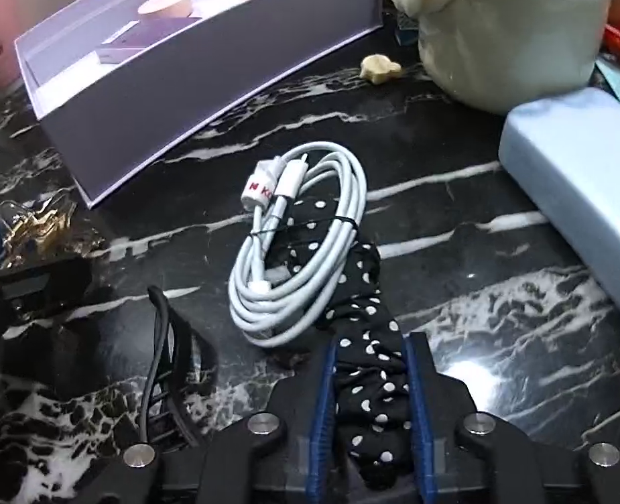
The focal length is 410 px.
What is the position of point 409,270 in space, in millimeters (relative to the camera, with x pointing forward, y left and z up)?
(148, -36, -7)

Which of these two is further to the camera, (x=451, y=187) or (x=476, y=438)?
(x=451, y=187)

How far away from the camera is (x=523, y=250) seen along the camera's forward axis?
14.3 centimetres

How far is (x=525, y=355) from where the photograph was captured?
121 mm

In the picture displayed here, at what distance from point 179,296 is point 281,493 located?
10.4 centimetres

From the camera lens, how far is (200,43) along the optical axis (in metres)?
0.18

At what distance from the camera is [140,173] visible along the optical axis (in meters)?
0.20

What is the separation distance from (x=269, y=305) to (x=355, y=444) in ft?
0.16

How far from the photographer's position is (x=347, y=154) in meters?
0.14

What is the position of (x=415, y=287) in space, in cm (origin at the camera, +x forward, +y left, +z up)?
(14.3, -3.7, -1.3)

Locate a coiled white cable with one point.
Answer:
(293, 239)

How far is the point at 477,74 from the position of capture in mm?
163

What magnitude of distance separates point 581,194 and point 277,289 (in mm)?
110

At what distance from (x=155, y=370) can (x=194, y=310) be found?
0.04 metres

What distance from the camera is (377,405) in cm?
10.1

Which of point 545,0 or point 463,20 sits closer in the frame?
point 545,0

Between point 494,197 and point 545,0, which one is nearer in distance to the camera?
point 545,0

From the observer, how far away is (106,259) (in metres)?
0.17

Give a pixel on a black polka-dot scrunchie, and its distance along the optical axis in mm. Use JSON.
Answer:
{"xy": [373, 393], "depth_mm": 104}
